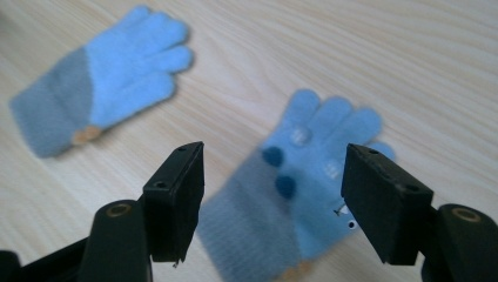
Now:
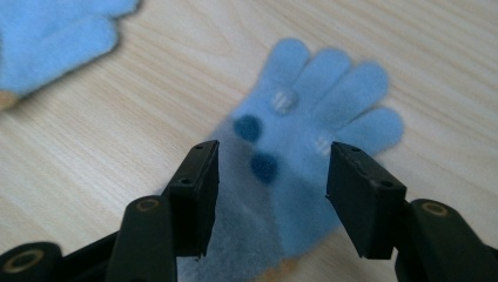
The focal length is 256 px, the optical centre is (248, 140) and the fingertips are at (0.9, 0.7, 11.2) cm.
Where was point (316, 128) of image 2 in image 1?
[326, 157]
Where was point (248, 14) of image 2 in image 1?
[272, 71]
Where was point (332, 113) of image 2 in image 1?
[338, 146]
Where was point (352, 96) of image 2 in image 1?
[354, 133]
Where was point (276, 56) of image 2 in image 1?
[294, 102]
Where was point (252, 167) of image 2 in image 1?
[276, 186]
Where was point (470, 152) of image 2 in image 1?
[451, 178]
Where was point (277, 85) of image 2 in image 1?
[295, 124]
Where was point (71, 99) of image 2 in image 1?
[137, 132]
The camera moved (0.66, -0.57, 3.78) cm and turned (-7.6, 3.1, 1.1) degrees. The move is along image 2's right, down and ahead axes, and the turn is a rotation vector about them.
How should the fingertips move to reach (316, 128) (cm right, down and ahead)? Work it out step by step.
In image 1: (326, 157)
Lens distortion: small
Without the rotation = (326, 157) rotated by (7.6, -3.1, -1.1) degrees = (311, 122)
Shift in y = 122 - 128 = -6 px, too small to triangulate
Estimated depth: about 11.8 cm
Right of the camera = (x - centre x) * depth / focal length = (316 - 248) * 11.8 / 256 = 3.1 cm
Down from the camera = (y - centre y) * depth / focal length = (128 - 140) * 11.8 / 256 = -0.6 cm
Offset = (right, down, depth) - fingertips = (3.1, -0.6, 11.8) - (0.9, 0.7, 11.2) = (2.2, -1.3, 0.6) cm
Between the fingers? maybe
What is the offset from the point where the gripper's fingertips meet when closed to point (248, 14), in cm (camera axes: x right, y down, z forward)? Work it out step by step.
In image 1: (272, 71)
Lens distortion: small
Without the rotation = (272, 71) rotated by (7.6, -3.1, -1.1) degrees = (257, 33)
Shift in y = 33 - 14 = 19 px
Pixels from centre = 33 - 140 = -107 px
Depth = (focal length * move down - pixels from centre * move ahead) / shift = (256 * (-0.57) - (-107) * 3.78) / 19 = (-145.92 - (-404.46)) / 19 = 258.54 / 19 = 13.6 cm
Right of the camera = (x - centre x) * depth / focal length = (248 - 248) * 13.6 / 256 = 0.0 cm
Down from the camera = (y - centre y) * depth / focal length = (14 - 140) * 13.6 / 256 = -6.7 cm
Offset = (right, down, depth) - fingertips = (0.0, -6.7, 13.6) - (0.9, 0.7, 11.2) = (-0.9, -7.4, 2.4) cm
Between the fingers? no
